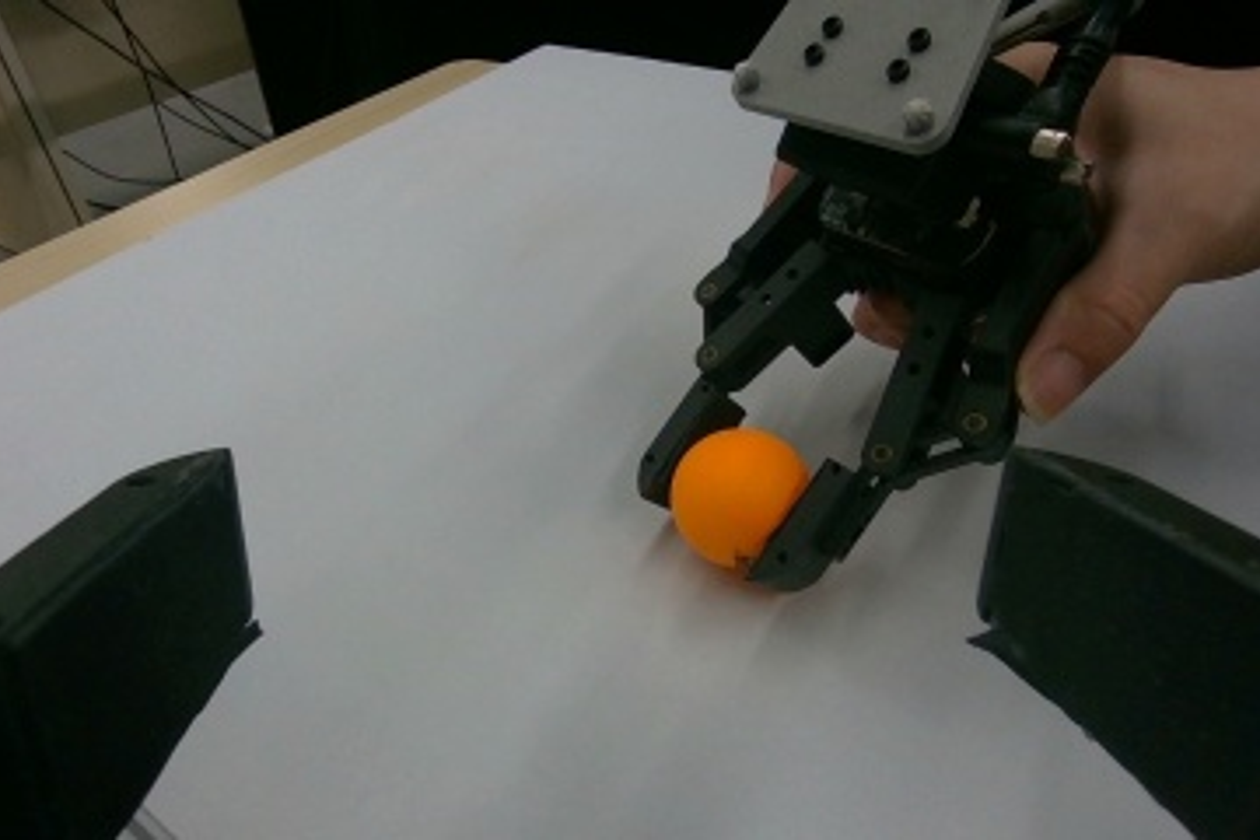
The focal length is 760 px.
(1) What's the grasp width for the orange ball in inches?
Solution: Best guess: 1.3 inches.
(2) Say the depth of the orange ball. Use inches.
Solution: Approximately 8.3 inches.
